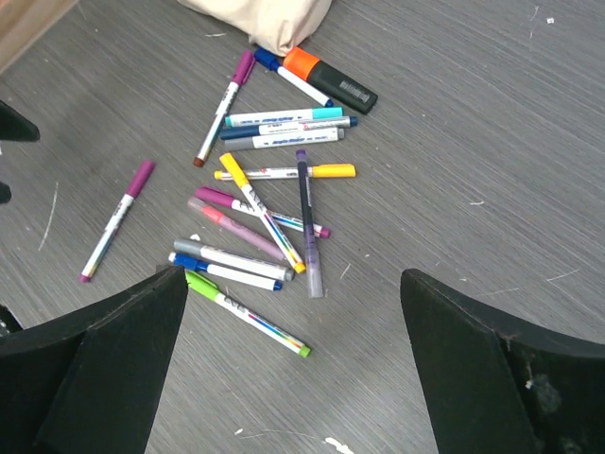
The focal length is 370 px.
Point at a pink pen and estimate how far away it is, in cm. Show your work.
Location: (196, 203)
Edge pixels: (189, 200), (284, 256)
Size in the image = √((284 − 189)² + (256 − 200)²) = 110 px
Real size ≈ 11.2 cm
Distance = focal length × real size / size in the image = 370 × 11.2 / 110 = 37.7 cm
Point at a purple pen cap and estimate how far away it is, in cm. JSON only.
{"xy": [247, 61], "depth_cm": 40.3}
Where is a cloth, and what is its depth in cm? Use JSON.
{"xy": [276, 24], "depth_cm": 37.3}
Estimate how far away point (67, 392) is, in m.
0.073
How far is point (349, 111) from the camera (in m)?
0.381
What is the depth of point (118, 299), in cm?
10.5
